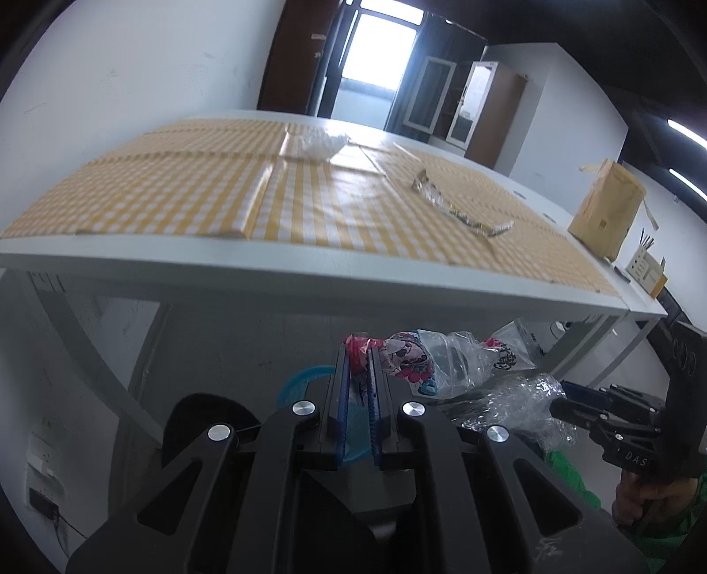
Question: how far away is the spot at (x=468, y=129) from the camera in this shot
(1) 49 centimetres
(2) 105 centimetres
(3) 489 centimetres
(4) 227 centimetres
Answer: (4) 227 centimetres

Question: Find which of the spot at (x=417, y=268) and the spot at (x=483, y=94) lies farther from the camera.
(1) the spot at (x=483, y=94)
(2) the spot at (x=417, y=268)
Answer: (1) the spot at (x=483, y=94)

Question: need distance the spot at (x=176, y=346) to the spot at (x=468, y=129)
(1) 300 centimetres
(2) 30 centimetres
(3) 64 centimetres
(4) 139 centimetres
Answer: (1) 300 centimetres

